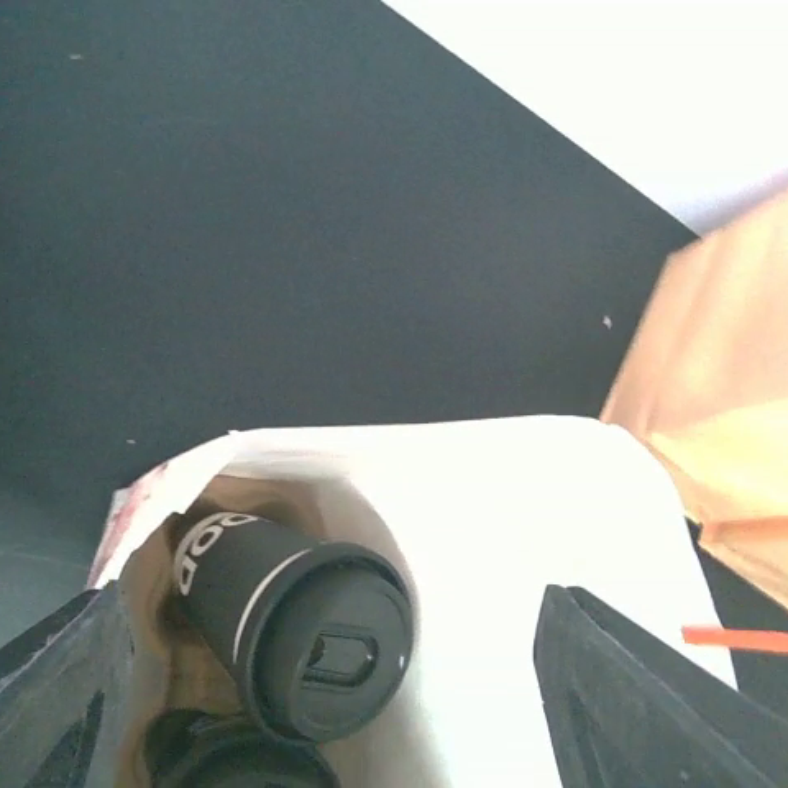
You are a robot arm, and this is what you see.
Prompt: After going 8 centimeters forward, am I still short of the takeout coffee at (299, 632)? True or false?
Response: True.

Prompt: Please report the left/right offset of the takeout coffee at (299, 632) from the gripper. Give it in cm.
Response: 1.2 centimeters left.

